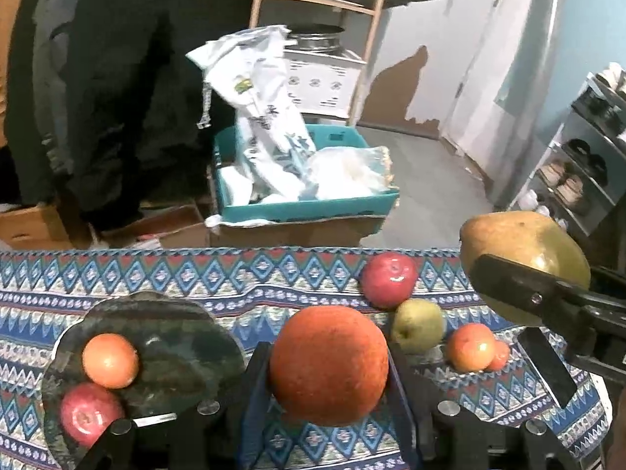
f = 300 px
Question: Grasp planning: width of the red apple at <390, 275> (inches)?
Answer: Roughly 2.7 in.

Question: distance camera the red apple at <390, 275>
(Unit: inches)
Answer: Roughly 14.3 in.

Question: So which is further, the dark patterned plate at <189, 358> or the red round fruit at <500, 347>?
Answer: The red round fruit is further away.

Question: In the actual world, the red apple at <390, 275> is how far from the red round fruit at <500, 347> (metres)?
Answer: About 0.192 m.

